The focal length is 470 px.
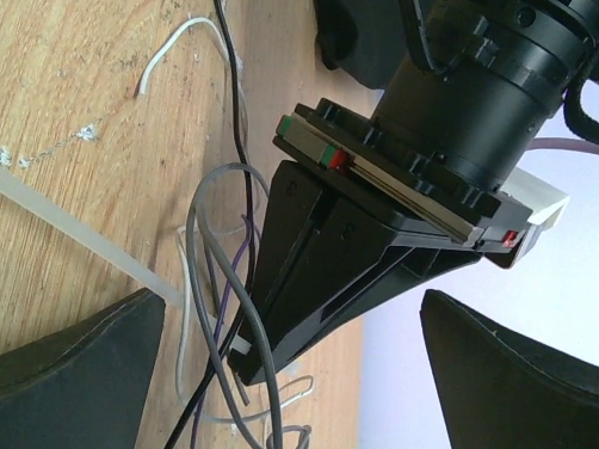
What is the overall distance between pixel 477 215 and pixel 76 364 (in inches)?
4.23

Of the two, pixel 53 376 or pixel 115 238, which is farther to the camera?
pixel 115 238

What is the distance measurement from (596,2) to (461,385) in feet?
0.416

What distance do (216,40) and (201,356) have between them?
0.142 meters

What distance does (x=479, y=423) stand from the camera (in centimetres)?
10.2

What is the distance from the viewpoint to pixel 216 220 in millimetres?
217

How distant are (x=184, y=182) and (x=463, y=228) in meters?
0.110

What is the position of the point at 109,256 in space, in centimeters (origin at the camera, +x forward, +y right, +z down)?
(14.5, -5.9, 1.0)

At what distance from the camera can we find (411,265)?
0.645ft

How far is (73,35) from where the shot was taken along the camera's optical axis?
13.1 centimetres

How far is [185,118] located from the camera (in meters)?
0.190

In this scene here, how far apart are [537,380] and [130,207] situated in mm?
128

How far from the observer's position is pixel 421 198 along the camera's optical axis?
0.141 m

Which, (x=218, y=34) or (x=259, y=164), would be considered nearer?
(x=218, y=34)

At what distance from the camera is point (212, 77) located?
0.695 ft

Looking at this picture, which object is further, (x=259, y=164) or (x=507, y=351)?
(x=259, y=164)

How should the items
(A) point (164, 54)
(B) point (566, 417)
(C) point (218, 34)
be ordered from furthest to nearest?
(C) point (218, 34)
(A) point (164, 54)
(B) point (566, 417)

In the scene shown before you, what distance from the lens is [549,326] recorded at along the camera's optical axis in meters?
0.633

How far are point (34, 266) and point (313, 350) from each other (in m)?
0.301

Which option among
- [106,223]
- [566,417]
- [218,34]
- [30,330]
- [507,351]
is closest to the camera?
[566,417]

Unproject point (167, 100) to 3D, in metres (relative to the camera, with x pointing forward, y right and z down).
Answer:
(0.177, -0.049, -0.046)

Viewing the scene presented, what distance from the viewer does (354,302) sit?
189mm

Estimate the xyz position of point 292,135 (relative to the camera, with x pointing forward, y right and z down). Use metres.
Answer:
(0.167, -0.002, -0.031)
